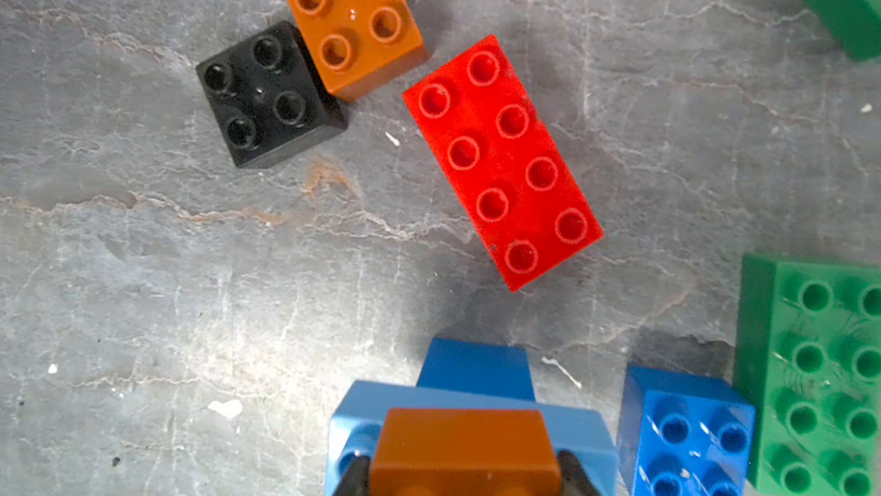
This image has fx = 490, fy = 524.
Prompt: What's the 3D distance the green brick at (x=819, y=376) to the black brick at (x=262, y=97)? No need to be exact.
Response: 18cm

Prompt: What width must the gripper clear to close on the red brick at (x=500, y=161)? No need to be exact.
Response: 3cm

Prompt: Work out how long the red brick at (x=500, y=161) is. No need to be exact.
Response: 6cm

Prompt: Checking: how far is the green brick at (x=819, y=376) from my camera right now? No need to be exact.
Response: 14cm

Prompt: How far back from the lens is the blue brick at (x=472, y=364)? No need to be exact.
Response: 15cm

